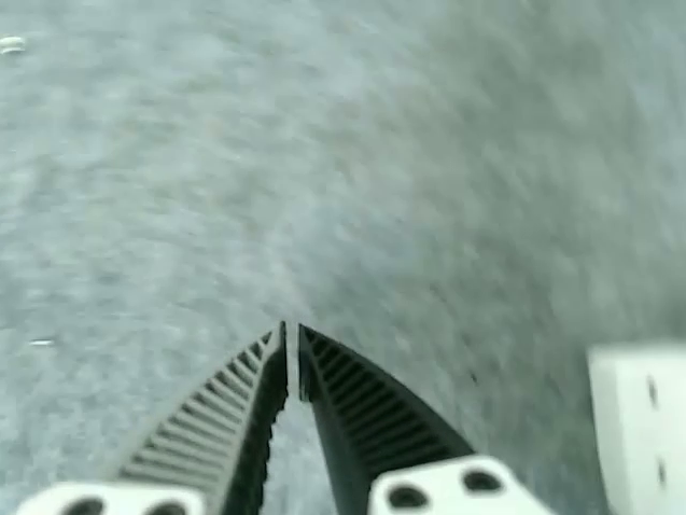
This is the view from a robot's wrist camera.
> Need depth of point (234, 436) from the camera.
Somewhere near 9 cm.
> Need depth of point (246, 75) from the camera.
Somewhere near 14 cm.
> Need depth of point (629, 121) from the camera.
Somewhere near 14 cm.
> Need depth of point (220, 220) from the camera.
Somewhere near 15 cm.
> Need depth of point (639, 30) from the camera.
Somewhere near 14 cm.
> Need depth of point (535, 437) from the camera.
Somewhere near 15 cm.
